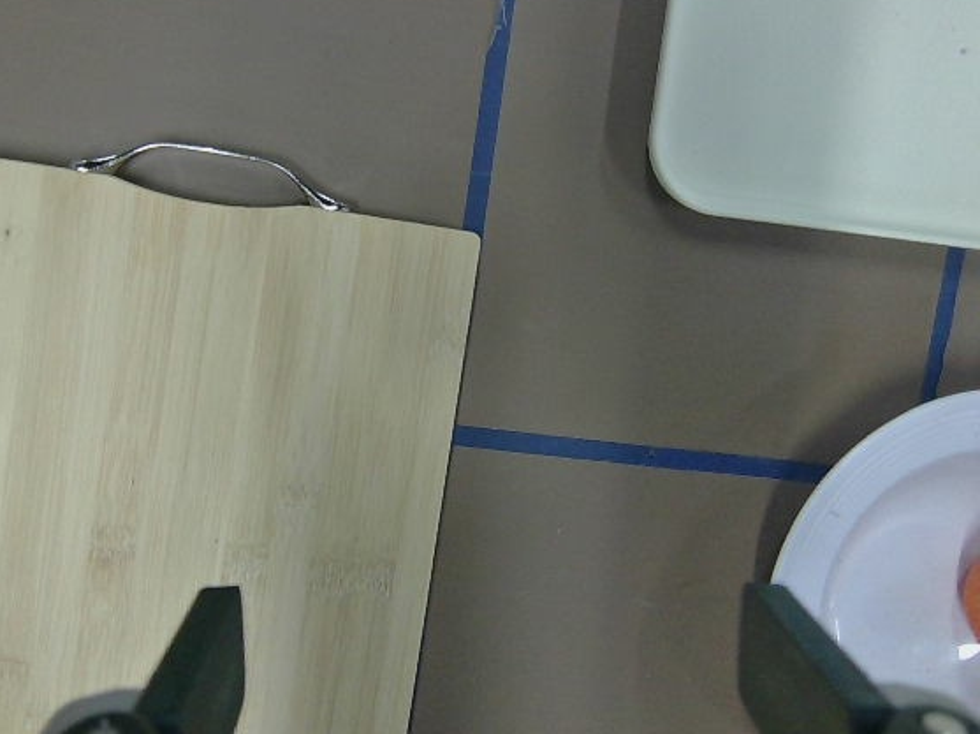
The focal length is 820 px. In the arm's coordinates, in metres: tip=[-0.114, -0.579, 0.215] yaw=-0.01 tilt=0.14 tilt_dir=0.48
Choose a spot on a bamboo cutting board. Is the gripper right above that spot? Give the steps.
Bamboo cutting board: pixel (153, 398)
Where the gripper would land: (395, 422)
Error right in the image ≈ -0.105 m
Error up in the image ≈ 0.015 m
Image right, in the arm's axes = (cos(yaw), sin(yaw)) = (cos(-0.01), sin(-0.01)) = (1.000, -0.010)
Image up, in the arm's axes = (-sin(yaw), cos(yaw)) = (0.010, 1.000)
Move = error right · image right + error up · image up = -0.105 · (1.000, -0.010) + 0.015 · (0.010, 1.000) = (-0.105, 0.016) m
Target = tip + move = (-0.114, -0.579) + (-0.105, 0.016) = (-0.219, -0.563) m
Length of the move = √((-0.105)² + 0.016²) = 0.106 m
Lined up (within 0.02 m)? 0.106 ≥ 0.02, so no
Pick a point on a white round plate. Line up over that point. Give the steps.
White round plate: pixel (884, 539)
Where the gripper would land: (395, 422)
Error right in the image ≈ 0.240 m
Error up in the image ≈ -0.070 m
Image right, in the arm's axes = (cos(yaw), sin(yaw)) = (cos(-0.01), sin(-0.01)) = (1.000, -0.010)
Image up, in the arm's axes = (-sin(yaw), cos(yaw)) = (0.010, 1.000)
Move = error right · image right + error up · image up = 0.240 · (1.000, -0.010) + (-0.070) · (0.010, 1.000) = (0.239, -0.072) m
Target = tip + move = (-0.114, -0.579) + (0.239, -0.072) = (0.125, -0.651) m
Length of the move = √(0.239² + (-0.072)²) = 0.250 m
Lined up to begin with (within 0.02 m)? 0.250 ≥ 0.02, so no
